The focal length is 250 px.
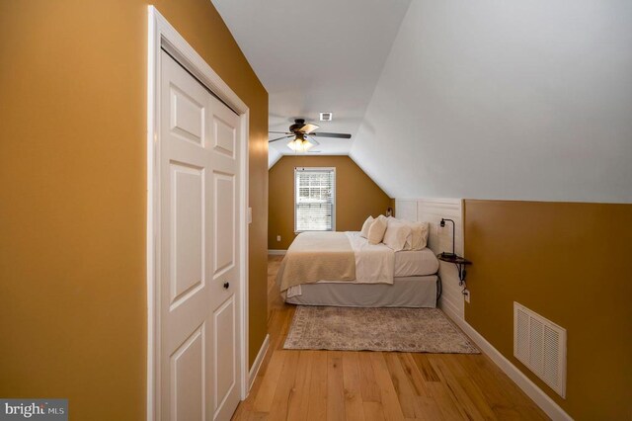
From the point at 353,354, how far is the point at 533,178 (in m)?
2.03

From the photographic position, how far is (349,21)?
151 cm

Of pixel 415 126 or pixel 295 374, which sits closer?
pixel 295 374

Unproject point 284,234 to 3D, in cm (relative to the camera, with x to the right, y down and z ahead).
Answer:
(-81, 63, 644)

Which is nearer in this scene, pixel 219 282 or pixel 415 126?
pixel 219 282

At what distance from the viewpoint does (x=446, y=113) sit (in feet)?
6.40

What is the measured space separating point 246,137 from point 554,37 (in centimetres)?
168

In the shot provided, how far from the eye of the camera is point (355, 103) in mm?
2883

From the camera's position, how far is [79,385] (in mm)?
629

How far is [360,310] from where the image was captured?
322 centimetres

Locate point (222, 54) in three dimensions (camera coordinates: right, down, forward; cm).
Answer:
(-54, -90, 144)

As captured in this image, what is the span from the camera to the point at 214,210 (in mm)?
1402

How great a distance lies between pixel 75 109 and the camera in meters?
0.61

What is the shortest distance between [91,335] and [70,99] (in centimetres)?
60

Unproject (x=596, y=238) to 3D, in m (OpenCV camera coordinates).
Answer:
(1.58, 0.16, 1.40)

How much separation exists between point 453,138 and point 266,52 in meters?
1.66

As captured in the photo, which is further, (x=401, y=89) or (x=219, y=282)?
(x=401, y=89)

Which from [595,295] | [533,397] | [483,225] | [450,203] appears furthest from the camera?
[450,203]

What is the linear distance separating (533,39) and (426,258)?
2.69 meters

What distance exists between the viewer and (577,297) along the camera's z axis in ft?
4.93

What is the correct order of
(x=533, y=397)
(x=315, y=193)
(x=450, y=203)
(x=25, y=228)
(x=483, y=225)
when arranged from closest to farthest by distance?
(x=25, y=228)
(x=533, y=397)
(x=483, y=225)
(x=450, y=203)
(x=315, y=193)

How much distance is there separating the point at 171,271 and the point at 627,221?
2189 mm

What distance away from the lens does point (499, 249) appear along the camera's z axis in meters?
2.21
